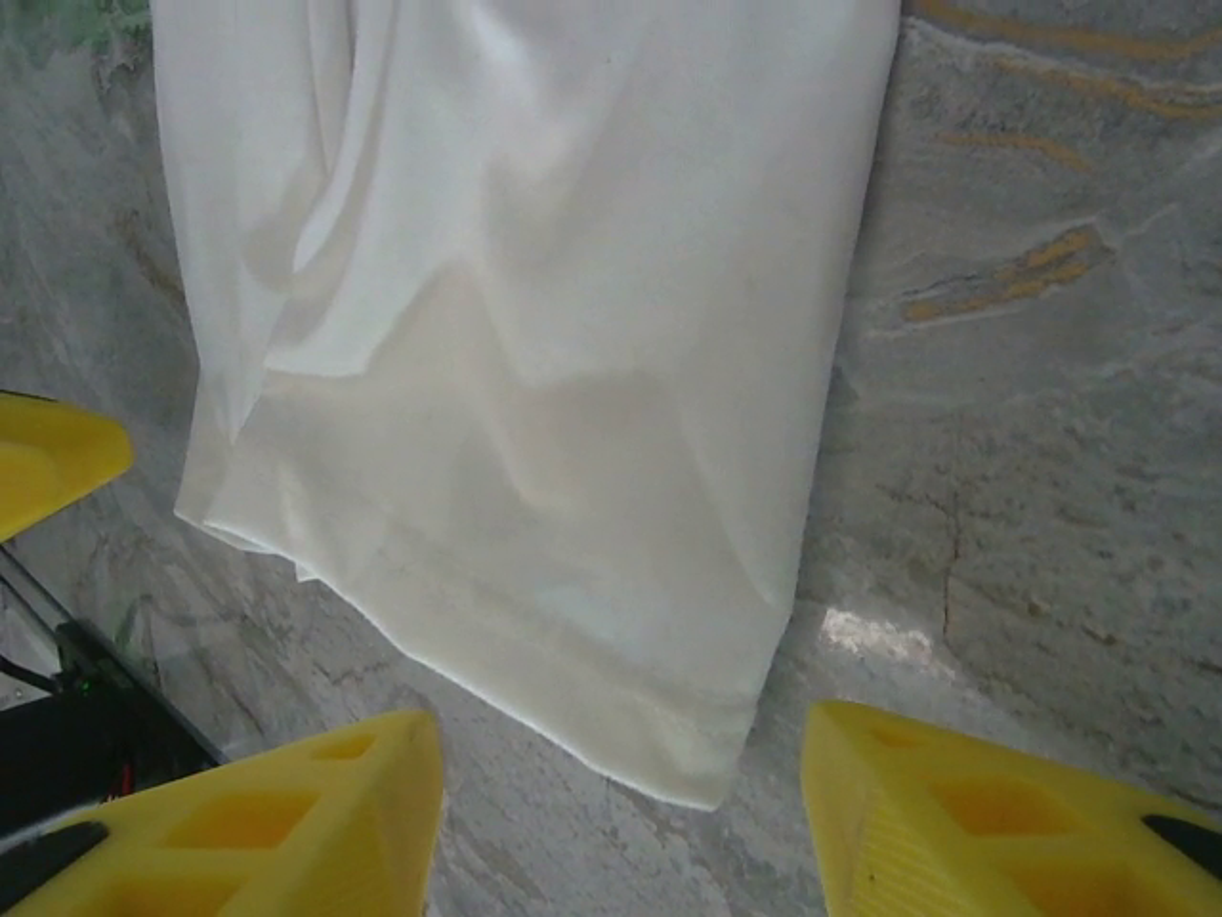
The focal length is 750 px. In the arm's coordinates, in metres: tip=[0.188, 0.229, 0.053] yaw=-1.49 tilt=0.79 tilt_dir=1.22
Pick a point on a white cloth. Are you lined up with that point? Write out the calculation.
White cloth: pixel (516, 253)
Going straight down, the gripper lands at: (780, 650)
Gap right in the picture ≈ -0.058 m
Gap up in the picture ≈ 0.069 m
Picture right, in the arm's axes = (cos(yaw), sin(yaw)) = (cos(-1.49), sin(-1.49)) = (0.081, -0.997)
Picture up, in the arm's axes = (-sin(yaw), cos(yaw)) = (0.997, 0.081)
Move = gap right · picture right + gap up · picture up = -0.058 · (0.081, -0.997) + 0.069 · (0.997, 0.081) = (0.064, 0.063) m
Goal = tip + move = (0.188, 0.229) + (0.064, 0.063) = (0.252, 0.292) m
Length of the move = √(0.064² + 0.063²) = 0.090 m
Lined up (within 0.02 m)? 0.090 ≥ 0.02, so no
